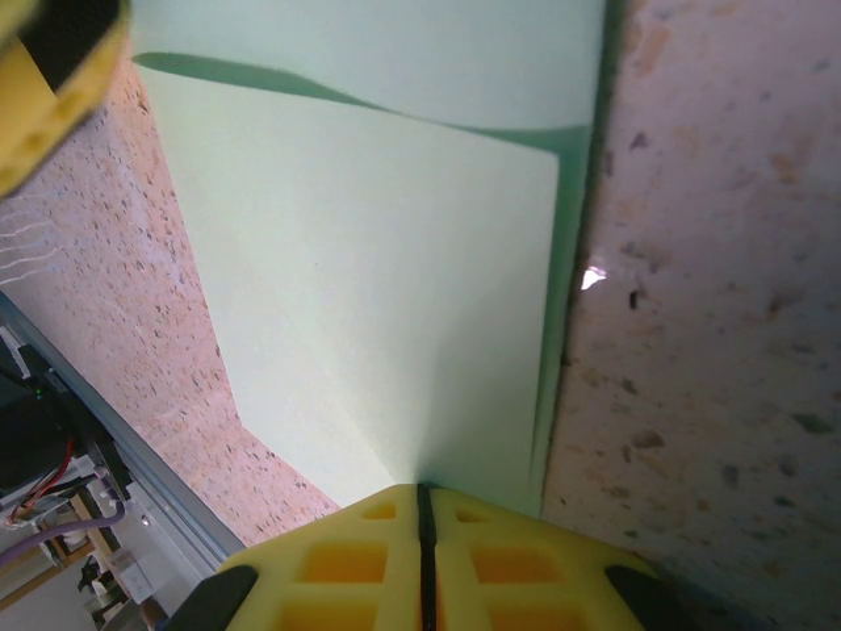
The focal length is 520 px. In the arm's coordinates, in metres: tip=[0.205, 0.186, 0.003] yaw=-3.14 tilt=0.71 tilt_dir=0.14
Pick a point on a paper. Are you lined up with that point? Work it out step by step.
Paper: pixel (381, 263)
Where the gripper would land if it went straight down: (433, 508)
Offset right in the picture ≈ -0.009 m
Offset up in the picture ≈ 0.046 m
Picture right, in the arm's axes = (cos(yaw), sin(yaw)) = (cos(-3.14), sin(-3.14)) = (-1.000, -0.002)
Picture up, in the arm's axes = (-sin(yaw), cos(yaw)) = (0.002, -1.000)
Move = offset right × picture right + offset up × picture up = -0.009 × (-1.000, -0.002) + 0.046 × (0.002, -1.000) = (0.009, -0.046) m
Target = tip + move = (0.205, 0.186) + (0.009, -0.046) = (0.214, 0.140) m
Distance to move = √(0.009² + (-0.046)²) = 0.047 m
Lined up (within 0.02 m)? 0.047 ≥ 0.02, so no
